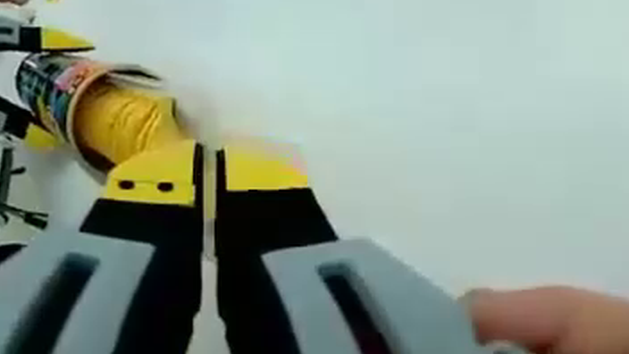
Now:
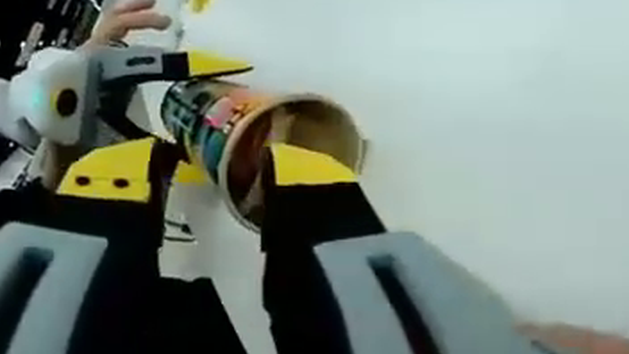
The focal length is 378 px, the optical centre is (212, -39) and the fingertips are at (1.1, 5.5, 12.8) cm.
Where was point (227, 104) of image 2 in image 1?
[72, 72]
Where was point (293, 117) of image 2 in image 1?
[124, 80]
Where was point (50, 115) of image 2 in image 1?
out of view
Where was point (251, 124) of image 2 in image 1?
[90, 87]
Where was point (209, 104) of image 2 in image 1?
[58, 73]
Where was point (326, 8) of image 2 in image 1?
[162, 6]
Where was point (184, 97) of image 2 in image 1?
[37, 67]
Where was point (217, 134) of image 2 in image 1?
[63, 96]
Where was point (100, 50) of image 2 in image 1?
out of view
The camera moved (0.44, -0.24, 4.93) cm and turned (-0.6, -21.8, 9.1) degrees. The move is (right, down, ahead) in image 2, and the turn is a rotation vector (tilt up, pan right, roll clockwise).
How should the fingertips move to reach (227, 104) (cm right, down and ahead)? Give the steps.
Same point in image 1: (72, 72)
Lens distortion: too large to triangulate
Estimated depth ~ 18.3 cm
Right of the camera ~ 0.8 cm
Down from the camera ~ 7.3 cm
From the fingertips = (right, down, depth) - fingertips = (0.8, 7.3, 18.3) - (1.1, 5.5, 12.8) = (-0.3, 1.8, 5.5) cm
Is that point where the fingertips would close? no
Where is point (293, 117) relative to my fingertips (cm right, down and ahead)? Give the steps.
Same point in image 1: (124, 80)
Lens distortion: too large to triangulate
Estimated depth ~ 16.6 cm
Right of the camera ~ 3.9 cm
Down from the camera ~ 7.4 cm
From the fingertips = (right, down, depth) - fingertips = (3.9, 7.4, 16.6) - (1.1, 5.5, 12.8) = (2.8, 1.9, 3.8) cm
Is that point where the fingertips would close? no
